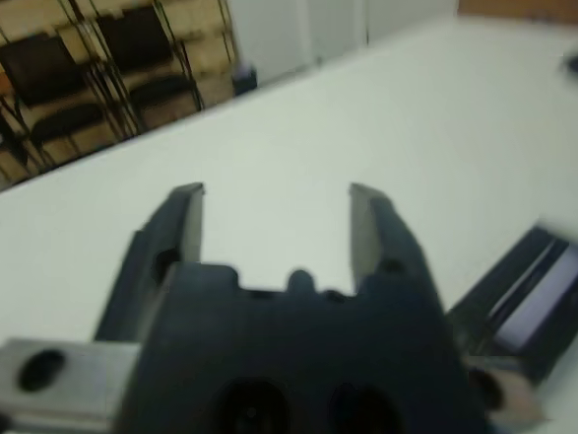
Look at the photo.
the spot at pixel <199, 16> depth value (m): 2.540
range to the spot at pixel <283, 261> (m): 0.278
the spot at pixel <308, 81> / the spot at pixel <199, 16> distance (m): 2.544
distant one of the spot at pixel <51, 231>, the spot at pixel <66, 278>: spot at pixel <51, 231>
the spot at pixel <3, 170> to the spot at pixel <66, 278> straight line (m): 2.566
